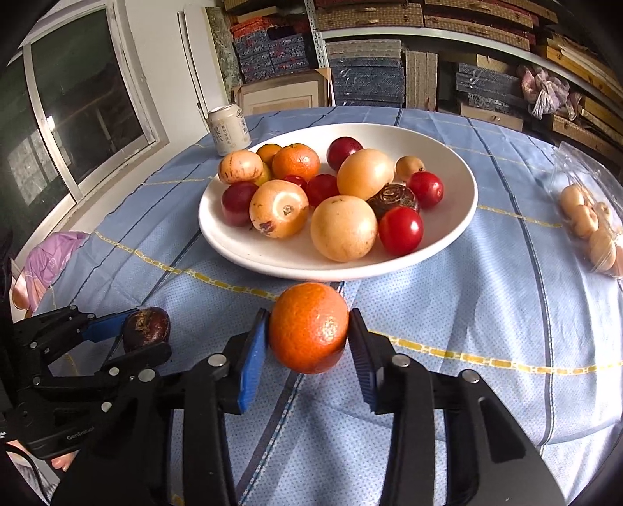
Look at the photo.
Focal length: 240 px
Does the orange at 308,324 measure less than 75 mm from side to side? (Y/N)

Y

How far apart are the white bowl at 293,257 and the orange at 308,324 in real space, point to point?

~3.1 in

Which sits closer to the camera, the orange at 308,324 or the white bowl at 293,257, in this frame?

the orange

